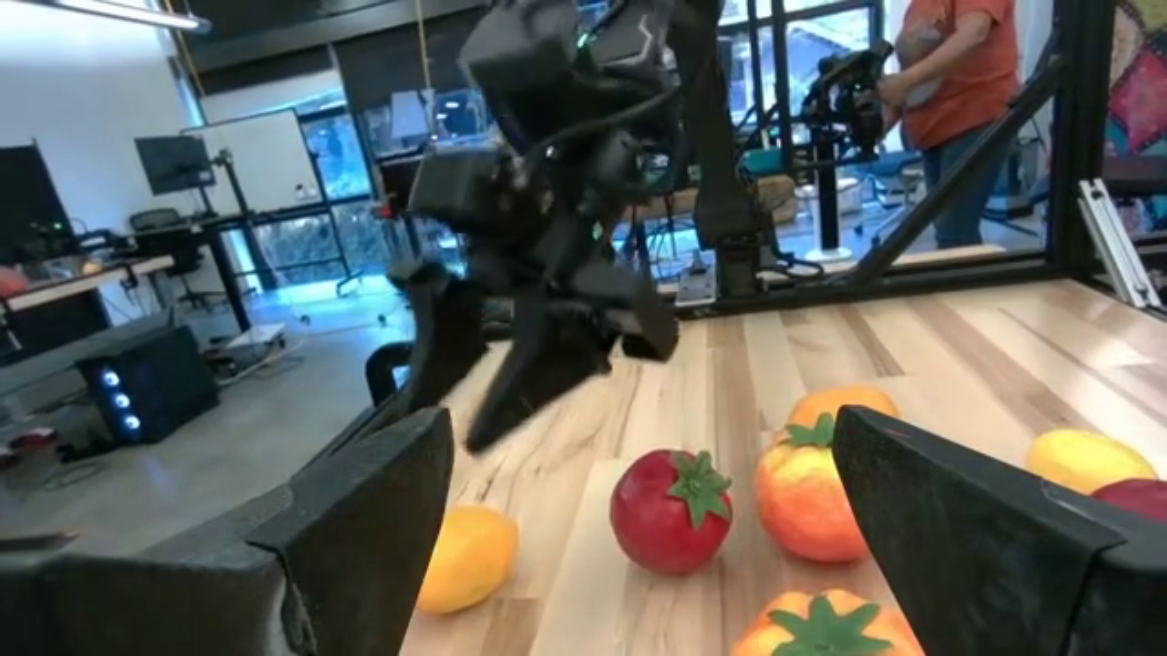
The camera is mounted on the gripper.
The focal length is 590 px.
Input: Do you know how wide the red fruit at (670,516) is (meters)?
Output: 0.066m
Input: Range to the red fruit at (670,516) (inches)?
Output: 12.3in
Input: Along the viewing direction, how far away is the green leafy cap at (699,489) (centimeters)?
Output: 32.1cm
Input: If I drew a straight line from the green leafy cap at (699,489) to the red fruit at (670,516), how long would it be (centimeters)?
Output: 2.3cm
